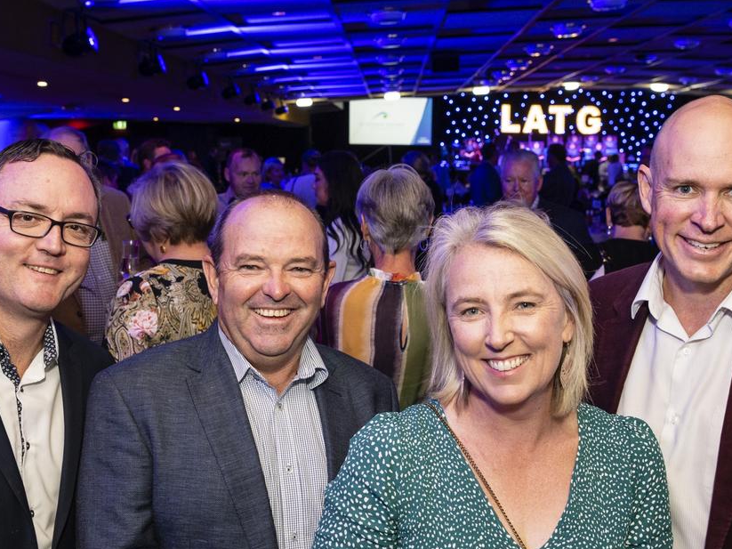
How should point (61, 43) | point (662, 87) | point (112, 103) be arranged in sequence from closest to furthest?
point (61, 43) → point (112, 103) → point (662, 87)

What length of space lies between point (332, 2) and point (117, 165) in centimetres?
246

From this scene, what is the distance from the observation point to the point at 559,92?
2184 centimetres

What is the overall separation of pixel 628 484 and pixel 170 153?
5.99 metres

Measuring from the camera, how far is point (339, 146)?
2517cm

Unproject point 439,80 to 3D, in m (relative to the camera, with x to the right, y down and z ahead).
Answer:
(1.42, -3.74, 17.28)

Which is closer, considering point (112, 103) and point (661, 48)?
point (661, 48)

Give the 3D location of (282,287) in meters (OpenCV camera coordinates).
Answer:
(-0.17, 0.03, 1.81)

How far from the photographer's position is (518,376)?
154cm

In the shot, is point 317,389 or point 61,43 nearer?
point 317,389

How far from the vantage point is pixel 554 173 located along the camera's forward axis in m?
6.60

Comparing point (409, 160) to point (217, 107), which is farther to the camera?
point (217, 107)

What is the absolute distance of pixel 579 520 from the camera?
4.98ft

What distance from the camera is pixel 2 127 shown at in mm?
18924

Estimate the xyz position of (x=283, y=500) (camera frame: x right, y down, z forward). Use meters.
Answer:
(-0.17, 0.46, 1.79)

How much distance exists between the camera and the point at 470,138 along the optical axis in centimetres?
2283

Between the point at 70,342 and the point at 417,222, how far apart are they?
1.49 meters

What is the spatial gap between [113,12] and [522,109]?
15.0 metres

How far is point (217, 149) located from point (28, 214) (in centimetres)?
1274

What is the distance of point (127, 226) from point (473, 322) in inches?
141

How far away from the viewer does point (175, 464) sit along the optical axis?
5.66 ft

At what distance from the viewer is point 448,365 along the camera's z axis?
168 centimetres

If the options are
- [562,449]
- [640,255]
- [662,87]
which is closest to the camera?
[562,449]
